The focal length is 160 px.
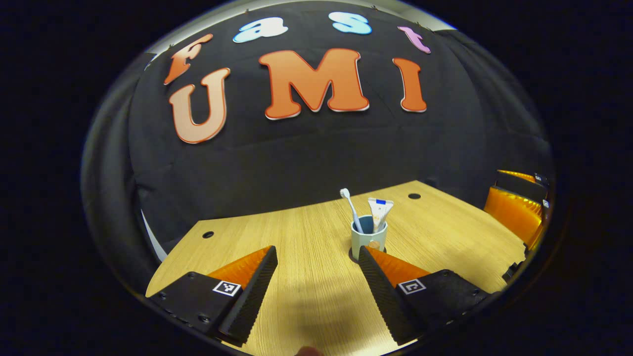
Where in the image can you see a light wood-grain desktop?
(306,238)

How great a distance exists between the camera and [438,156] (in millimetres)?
603

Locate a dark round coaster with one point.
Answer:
(354, 256)

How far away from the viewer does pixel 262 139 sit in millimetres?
480

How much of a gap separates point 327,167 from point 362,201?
20.6 cm

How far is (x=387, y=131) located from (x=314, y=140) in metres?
0.291

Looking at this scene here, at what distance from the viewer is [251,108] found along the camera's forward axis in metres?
0.426

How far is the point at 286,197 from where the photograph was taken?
0.582m

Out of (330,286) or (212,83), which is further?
(212,83)

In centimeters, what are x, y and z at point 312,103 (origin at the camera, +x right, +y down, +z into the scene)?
(-0.7, -28.0, 45.3)

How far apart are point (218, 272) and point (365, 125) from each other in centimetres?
59.2

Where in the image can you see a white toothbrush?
(350, 204)

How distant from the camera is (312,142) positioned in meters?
0.517

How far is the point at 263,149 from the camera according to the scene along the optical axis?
0.494 metres

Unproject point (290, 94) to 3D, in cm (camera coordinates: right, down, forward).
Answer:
(-7.7, -30.9, 42.7)

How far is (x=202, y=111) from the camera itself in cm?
38.4

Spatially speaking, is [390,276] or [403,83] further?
[403,83]

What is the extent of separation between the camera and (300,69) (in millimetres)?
388

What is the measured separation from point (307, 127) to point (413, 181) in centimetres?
55.7

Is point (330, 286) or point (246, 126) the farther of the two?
point (246, 126)

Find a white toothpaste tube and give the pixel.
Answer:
(379, 212)
